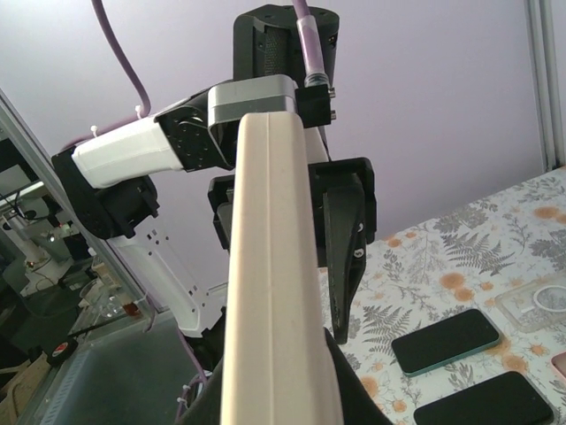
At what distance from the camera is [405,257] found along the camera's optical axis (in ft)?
2.534

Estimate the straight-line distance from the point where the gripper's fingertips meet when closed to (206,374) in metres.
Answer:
0.635

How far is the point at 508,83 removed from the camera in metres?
0.789

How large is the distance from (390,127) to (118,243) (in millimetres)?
585

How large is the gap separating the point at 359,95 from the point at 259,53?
22.04 inches

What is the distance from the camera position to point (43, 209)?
0.932 m

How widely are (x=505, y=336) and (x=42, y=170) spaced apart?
2.928ft

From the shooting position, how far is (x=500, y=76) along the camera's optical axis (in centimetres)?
78.1

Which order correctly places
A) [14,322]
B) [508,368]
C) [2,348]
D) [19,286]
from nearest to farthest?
[508,368], [2,348], [19,286], [14,322]

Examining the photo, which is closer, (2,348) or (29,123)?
(29,123)

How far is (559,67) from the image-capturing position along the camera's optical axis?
0.750 m

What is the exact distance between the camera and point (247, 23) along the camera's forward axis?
0.844ft

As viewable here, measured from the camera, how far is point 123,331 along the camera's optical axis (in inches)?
37.14

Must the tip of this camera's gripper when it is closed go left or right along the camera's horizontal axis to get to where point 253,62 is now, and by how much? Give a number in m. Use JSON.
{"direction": "left", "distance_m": 0.022}

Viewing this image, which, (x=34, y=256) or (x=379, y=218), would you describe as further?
(x=34, y=256)

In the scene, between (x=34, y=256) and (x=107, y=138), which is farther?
(x=34, y=256)

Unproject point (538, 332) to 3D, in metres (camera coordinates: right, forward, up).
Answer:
(0.355, 0.524, -0.167)

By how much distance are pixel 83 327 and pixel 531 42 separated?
4.185 feet

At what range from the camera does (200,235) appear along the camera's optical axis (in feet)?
2.925

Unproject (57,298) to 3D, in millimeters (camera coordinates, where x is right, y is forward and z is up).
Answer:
(-830, 1382, -318)

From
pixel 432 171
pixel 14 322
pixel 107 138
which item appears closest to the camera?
pixel 107 138

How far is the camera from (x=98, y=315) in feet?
3.514

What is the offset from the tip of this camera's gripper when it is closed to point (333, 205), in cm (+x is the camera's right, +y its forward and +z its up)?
(2.6, 10.9, 3.8)

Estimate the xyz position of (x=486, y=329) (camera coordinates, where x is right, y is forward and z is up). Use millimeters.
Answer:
(297, 550, -171)

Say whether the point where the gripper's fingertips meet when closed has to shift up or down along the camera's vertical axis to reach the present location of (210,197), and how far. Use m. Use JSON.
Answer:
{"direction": "up", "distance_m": 0.044}

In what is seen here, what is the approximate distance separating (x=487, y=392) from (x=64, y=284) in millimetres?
1368

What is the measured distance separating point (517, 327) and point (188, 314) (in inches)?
18.85
